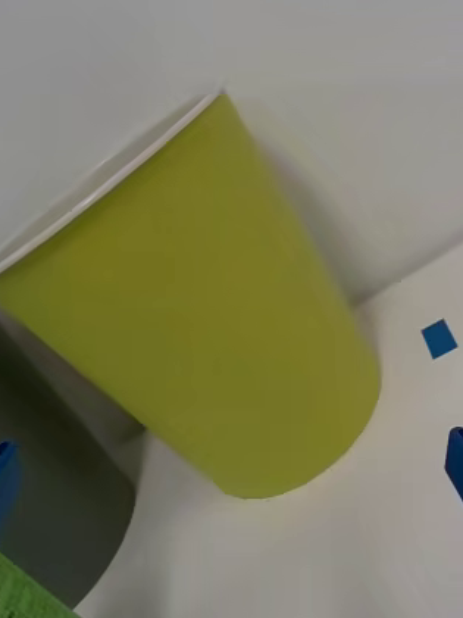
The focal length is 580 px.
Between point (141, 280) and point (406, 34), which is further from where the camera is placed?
point (406, 34)

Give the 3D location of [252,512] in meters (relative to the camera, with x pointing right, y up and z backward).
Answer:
(0.014, -0.138, -0.398)

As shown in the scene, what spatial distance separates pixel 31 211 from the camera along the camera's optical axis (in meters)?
0.485

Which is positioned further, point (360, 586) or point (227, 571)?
point (227, 571)

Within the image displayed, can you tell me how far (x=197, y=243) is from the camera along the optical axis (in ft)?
1.009

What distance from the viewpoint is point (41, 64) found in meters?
0.429

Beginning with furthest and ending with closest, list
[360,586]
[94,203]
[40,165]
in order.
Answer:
[40,165]
[360,586]
[94,203]

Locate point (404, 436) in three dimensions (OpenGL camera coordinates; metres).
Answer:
(0.109, -0.080, -0.365)

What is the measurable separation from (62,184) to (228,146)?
210mm

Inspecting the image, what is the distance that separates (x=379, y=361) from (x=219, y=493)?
15.6 centimetres

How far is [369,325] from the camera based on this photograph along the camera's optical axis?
483mm

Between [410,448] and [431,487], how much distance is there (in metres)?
0.035

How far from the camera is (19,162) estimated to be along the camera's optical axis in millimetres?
464

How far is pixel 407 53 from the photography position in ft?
1.388

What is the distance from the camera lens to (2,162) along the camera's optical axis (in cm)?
46.4

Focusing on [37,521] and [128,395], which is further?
[37,521]

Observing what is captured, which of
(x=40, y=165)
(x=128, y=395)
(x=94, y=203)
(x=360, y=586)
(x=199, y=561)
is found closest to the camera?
(x=94, y=203)

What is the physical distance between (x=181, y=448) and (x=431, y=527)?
0.547 feet

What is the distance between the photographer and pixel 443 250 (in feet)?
1.633

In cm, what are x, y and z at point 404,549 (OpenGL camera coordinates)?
(9.0, -12.5, -30.4)

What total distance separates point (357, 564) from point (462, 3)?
385mm

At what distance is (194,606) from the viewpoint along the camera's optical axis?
364mm

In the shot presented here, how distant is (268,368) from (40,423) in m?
0.192
